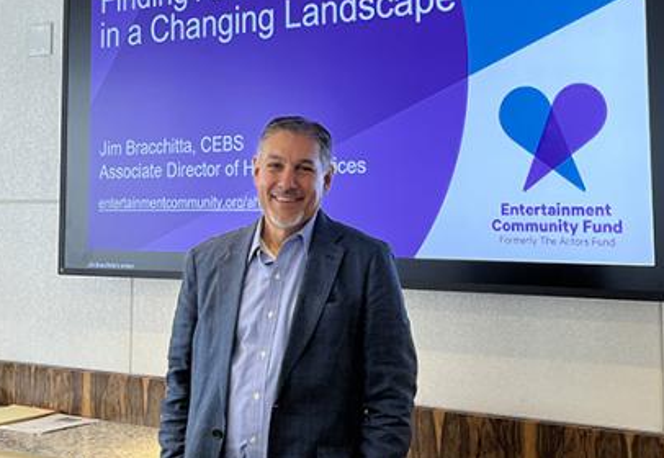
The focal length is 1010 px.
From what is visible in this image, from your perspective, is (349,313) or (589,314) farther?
(589,314)

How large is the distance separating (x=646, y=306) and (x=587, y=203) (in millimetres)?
304

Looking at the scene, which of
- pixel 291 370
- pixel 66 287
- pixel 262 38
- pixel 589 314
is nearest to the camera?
pixel 291 370

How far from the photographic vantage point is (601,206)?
2528 mm

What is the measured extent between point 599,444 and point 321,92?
126cm

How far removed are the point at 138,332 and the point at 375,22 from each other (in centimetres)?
138

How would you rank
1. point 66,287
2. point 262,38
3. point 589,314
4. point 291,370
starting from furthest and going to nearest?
1. point 66,287
2. point 262,38
3. point 589,314
4. point 291,370

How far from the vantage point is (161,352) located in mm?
3446

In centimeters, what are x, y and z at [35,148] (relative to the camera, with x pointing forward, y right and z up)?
(379, -110, 30)

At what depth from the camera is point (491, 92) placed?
268 centimetres

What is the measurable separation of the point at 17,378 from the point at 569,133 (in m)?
2.31

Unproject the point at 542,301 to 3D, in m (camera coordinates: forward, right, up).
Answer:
(2.70, 0.57, -0.20)

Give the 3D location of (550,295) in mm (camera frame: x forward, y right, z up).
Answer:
(2600, 566, -172)

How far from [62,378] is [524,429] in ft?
5.83

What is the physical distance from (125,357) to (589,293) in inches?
67.6

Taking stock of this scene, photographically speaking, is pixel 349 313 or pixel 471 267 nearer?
pixel 349 313

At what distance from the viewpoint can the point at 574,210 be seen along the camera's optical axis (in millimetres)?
2563

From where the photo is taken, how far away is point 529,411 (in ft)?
8.91

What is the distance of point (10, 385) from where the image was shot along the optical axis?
383 cm

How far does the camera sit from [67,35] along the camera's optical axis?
3533mm

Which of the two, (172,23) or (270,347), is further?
(172,23)

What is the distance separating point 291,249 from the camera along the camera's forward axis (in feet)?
7.60

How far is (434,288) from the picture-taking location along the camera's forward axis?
9.13ft
